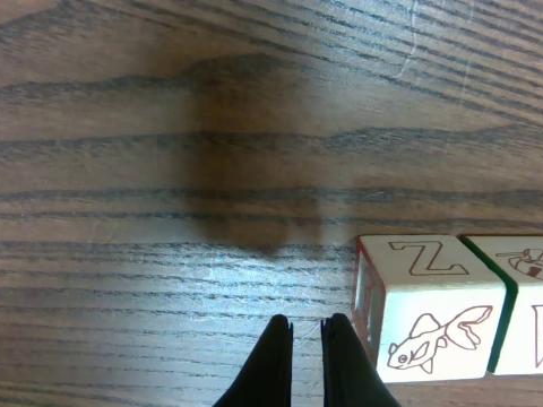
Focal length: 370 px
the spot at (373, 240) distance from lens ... 10.6 centimeters.
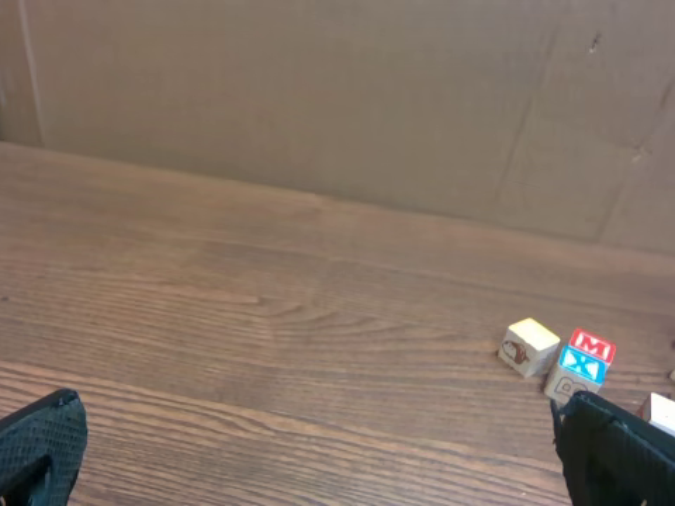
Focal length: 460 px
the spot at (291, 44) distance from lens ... 56.2 centimeters.
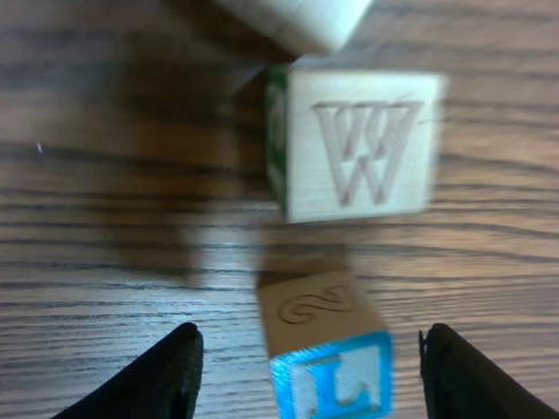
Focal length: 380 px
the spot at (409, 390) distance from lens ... 14.1 centimeters.
